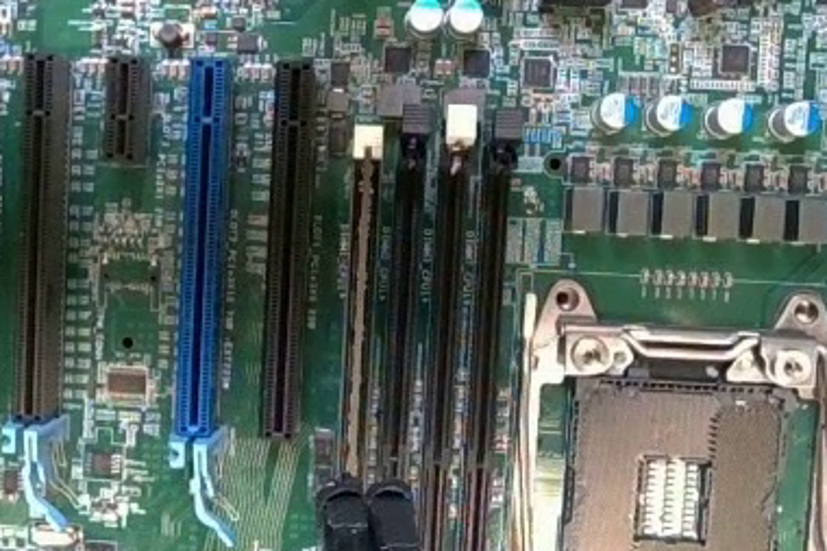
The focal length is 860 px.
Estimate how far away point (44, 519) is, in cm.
22.0
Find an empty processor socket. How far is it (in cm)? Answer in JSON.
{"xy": [682, 480], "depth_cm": 20.5}
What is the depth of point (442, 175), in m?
0.202
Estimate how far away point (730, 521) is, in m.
0.205
